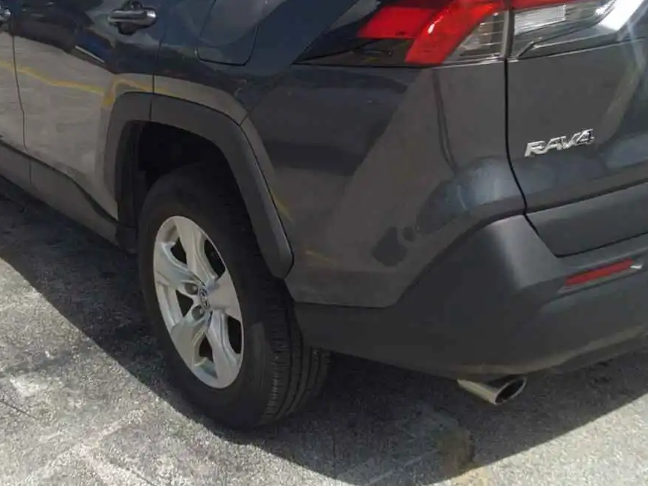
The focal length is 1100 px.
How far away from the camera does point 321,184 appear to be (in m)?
2.72

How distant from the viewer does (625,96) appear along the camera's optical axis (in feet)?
8.55

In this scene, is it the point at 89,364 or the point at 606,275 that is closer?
the point at 606,275

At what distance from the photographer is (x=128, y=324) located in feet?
13.7

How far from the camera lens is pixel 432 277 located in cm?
262

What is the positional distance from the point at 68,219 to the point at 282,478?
2.54 meters

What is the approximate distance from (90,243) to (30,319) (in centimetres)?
84

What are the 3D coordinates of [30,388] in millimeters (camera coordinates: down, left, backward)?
(495, 1003, -3748)

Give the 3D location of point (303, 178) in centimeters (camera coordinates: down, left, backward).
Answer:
(-16, 5, -276)

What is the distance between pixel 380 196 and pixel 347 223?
131 mm

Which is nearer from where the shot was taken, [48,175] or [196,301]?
[196,301]

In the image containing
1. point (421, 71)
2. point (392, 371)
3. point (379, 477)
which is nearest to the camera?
point (421, 71)

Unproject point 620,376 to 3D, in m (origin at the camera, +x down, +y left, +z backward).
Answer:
(0.42, -0.95, -3.65)

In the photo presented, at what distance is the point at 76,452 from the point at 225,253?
0.81 m

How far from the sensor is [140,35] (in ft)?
10.8

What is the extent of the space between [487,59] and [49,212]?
11.7 feet

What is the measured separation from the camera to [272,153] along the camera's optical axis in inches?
111

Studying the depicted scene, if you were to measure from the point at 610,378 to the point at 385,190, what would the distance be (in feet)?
4.60

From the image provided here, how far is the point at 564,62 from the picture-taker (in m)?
2.50

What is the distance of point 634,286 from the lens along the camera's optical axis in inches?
106

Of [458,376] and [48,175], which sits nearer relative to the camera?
[458,376]

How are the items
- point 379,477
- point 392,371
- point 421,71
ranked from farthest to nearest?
point 392,371, point 379,477, point 421,71

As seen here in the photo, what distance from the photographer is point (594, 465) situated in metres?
3.20
